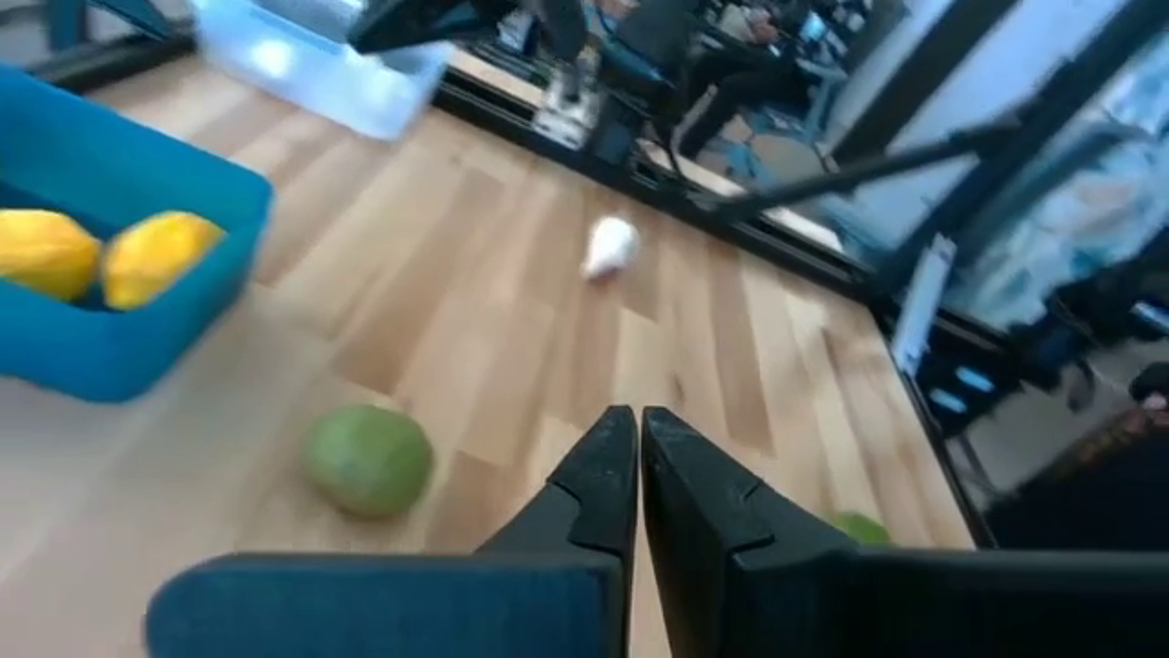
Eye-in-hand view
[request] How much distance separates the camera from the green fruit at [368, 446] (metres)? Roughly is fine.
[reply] roughly 0.26m
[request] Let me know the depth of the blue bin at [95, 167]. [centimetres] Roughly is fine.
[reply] roughly 31cm
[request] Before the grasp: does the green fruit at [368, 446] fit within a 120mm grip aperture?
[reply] yes
